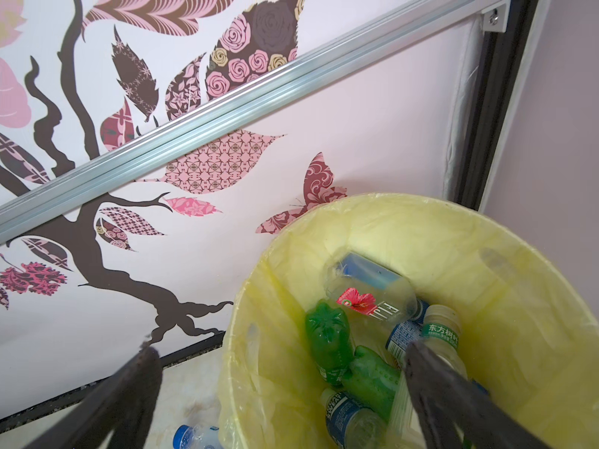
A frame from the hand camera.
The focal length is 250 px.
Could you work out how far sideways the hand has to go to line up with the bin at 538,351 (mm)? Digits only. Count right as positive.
+211

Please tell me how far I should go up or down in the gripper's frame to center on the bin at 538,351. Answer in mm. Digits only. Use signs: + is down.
+99

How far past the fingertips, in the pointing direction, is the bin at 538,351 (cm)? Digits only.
7.2

